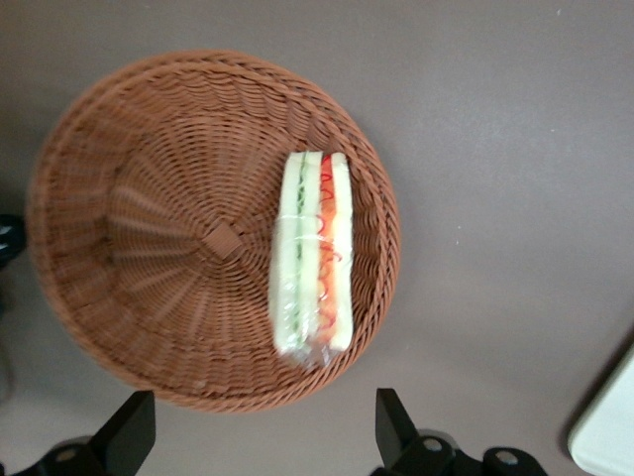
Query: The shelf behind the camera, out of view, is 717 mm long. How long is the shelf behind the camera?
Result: 717 mm
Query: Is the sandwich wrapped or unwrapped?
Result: Wrapped in clear plastic
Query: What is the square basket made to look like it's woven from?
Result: The basket is round, not square; it looks like wicker
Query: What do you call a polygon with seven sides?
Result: A heptagon
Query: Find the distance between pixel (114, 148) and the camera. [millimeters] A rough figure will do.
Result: ~314 mm
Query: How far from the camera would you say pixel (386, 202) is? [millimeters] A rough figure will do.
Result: ~287 mm
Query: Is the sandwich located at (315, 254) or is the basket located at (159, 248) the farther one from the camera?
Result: the basket
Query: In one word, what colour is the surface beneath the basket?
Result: Grey
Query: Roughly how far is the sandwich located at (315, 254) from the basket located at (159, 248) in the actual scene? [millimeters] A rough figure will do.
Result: ~167 mm
